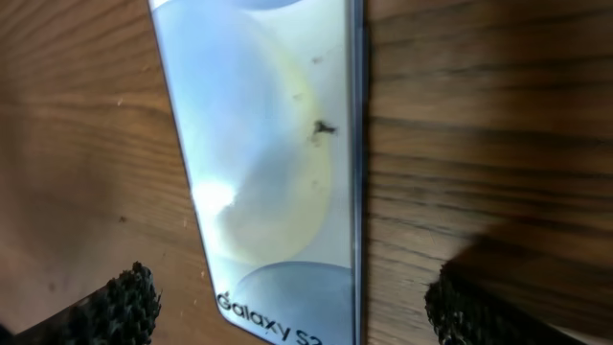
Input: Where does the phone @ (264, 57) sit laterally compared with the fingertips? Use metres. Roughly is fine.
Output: Left by 0.01 m
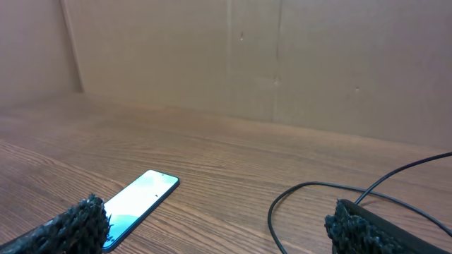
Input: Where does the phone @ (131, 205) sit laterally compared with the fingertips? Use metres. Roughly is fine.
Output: Left by 0.14 m
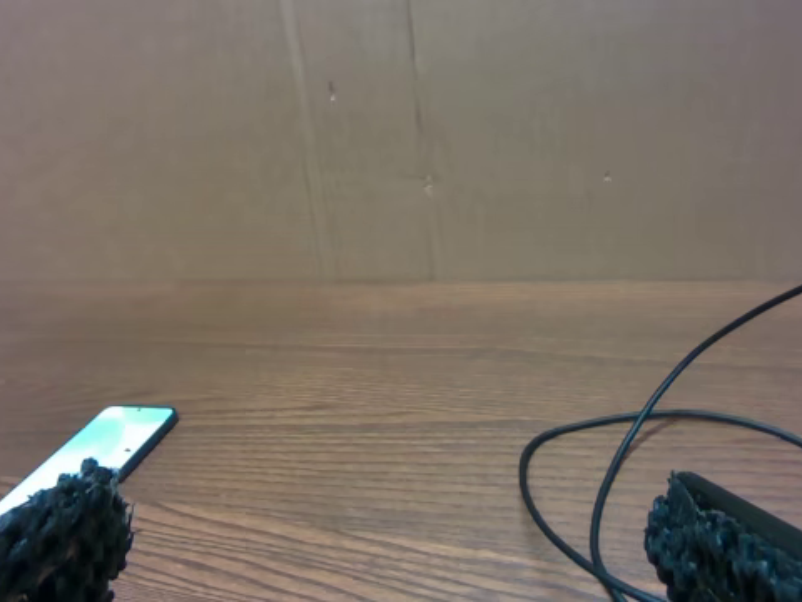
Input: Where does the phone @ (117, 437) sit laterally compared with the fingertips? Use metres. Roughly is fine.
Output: Left by 0.23 m
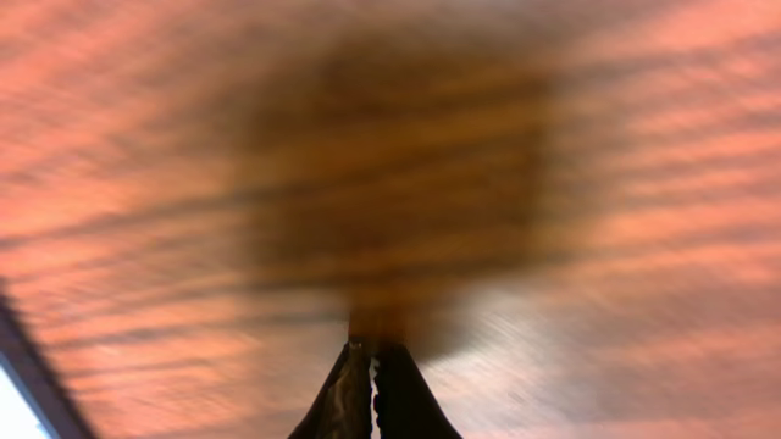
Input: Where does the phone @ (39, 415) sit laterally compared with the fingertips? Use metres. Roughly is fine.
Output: Left by 0.09 m
